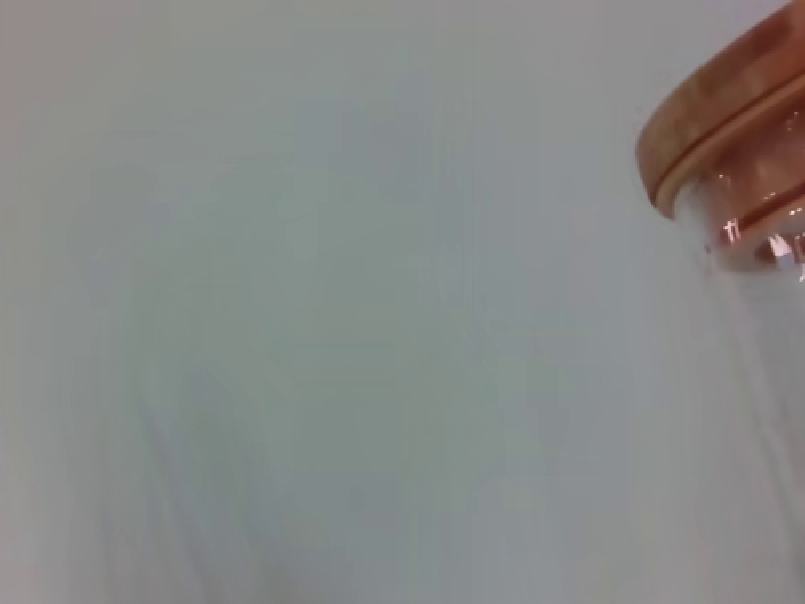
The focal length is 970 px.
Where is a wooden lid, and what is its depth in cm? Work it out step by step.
Pixel: (743, 88)
Opposite edges: (699, 70), (752, 128)
Size in pixels = √((752 − 699)² + (128 − 70)²) = 79 px
Actual size ≈ 1.6 cm
Depth = focal length × actual size ÷ size in pixels = 970 × 1.6 ÷ 79 = 19.6 cm
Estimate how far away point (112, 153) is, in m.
1.107
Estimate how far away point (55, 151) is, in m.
1.266
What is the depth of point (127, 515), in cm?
126.8
